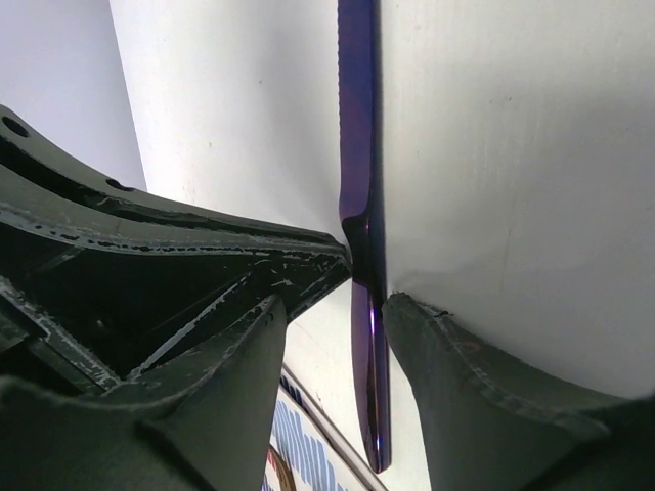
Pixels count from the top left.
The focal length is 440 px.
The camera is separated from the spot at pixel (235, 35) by 0.217 metres.
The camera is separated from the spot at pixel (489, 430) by 0.064 metres.
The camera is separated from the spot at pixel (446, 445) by 0.092 metres.
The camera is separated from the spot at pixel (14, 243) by 0.110 metres.
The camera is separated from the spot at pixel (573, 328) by 0.089 metres.
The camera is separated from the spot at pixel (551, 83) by 0.082 metres.
